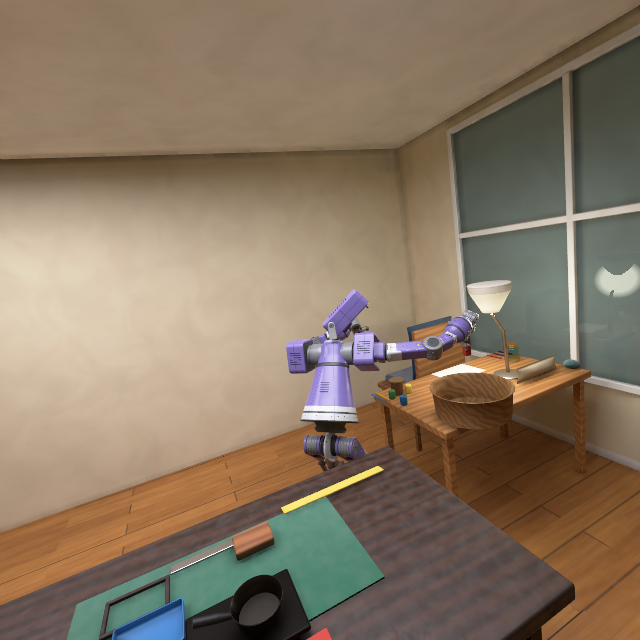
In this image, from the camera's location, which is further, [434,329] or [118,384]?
[118,384]

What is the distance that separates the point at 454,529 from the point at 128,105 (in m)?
2.614

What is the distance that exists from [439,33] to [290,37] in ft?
2.560

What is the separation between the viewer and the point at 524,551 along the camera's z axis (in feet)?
3.315

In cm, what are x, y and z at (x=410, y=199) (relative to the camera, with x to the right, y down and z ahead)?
(96.8, -128.9, 368.6)

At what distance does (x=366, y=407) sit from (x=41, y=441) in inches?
114.43

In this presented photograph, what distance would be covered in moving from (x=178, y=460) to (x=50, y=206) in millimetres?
2308

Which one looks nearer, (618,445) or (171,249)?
(618,445)

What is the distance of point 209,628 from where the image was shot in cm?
90.9

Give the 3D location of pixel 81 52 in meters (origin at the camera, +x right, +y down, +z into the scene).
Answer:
(-1.037, -1.163, 1.498)

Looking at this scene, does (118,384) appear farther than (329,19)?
Yes

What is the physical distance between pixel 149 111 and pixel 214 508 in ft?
8.873

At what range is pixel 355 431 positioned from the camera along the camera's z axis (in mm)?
3319

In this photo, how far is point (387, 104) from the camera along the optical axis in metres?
2.538

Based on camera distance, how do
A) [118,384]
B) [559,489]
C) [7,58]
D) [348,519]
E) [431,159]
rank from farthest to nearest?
[431,159]
[118,384]
[559,489]
[7,58]
[348,519]

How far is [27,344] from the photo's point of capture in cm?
260.0

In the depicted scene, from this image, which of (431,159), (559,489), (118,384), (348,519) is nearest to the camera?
(348,519)

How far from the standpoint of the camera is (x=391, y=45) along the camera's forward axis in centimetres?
180.7

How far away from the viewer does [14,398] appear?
8.532 feet

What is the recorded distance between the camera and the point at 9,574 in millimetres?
2215

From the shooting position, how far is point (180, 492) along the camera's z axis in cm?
279.3

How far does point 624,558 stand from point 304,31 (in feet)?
9.718

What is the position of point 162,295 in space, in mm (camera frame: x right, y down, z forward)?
(-1341, -209, 2935)
